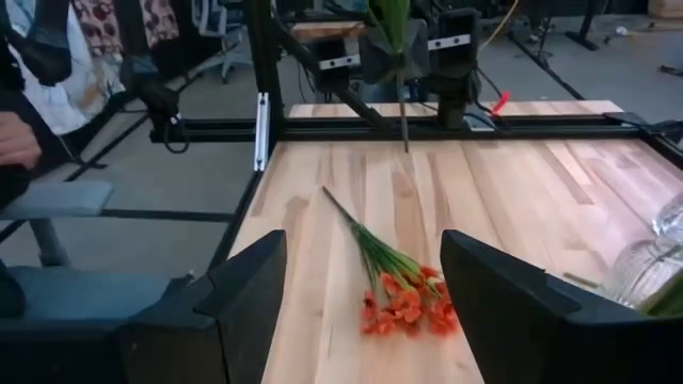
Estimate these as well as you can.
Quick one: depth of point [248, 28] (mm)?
Approximately 597 millimeters.
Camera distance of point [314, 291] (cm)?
Approximately 42.2 centimeters.
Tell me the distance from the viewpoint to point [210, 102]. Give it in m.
Approximately 2.993 meters.
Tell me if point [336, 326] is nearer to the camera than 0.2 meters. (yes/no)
No.
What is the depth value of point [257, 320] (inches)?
Approximately 3.1 inches.
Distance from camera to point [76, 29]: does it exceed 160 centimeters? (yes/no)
Yes.
